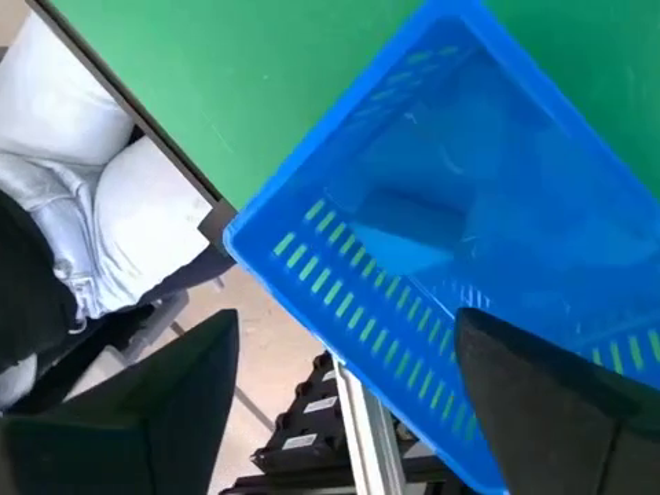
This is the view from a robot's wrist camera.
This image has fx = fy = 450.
**Question:** Estimate the camera's range to the blue block near (410, 227).
**Answer:** 181 mm.

**Question:** Estimate the camera's range to point (252, 219).
**Answer:** 158 mm.

**Question:** Estimate the camera's range to point (25, 62).
**Answer:** 557 mm.

**Question:** Estimate the camera's range to point (257, 312).
**Answer:** 1354 mm.

**Question:** Estimate the camera's range to the blue tray near (506, 179).
**Answer:** 166 mm.

**Question:** Estimate the camera's range to point (231, 98).
**Answer:** 199 mm.

**Question:** What's the straight distance from the blue block near (410, 227) over to point (552, 400)?
**Answer:** 113 mm.

**Question:** Please compare point (495, 429) and point (289, 338) and say which is nearer to the camera.
**Answer:** Point (495, 429).

